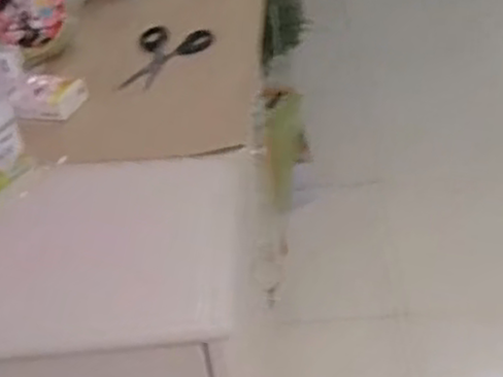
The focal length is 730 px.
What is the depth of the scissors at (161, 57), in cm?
86.3
